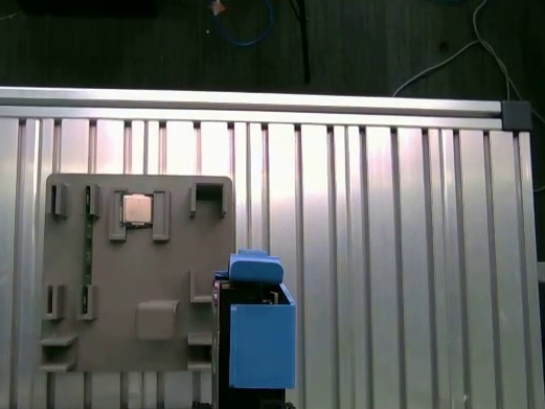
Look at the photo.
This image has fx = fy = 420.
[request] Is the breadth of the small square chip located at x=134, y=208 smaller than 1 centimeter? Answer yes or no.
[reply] no
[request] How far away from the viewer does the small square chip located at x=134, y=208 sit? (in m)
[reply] roughly 0.450 meters
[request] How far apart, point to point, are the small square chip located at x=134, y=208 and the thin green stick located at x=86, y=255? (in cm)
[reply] roughly 7.3 centimeters
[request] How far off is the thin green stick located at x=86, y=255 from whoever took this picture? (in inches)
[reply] roughly 17.6 inches
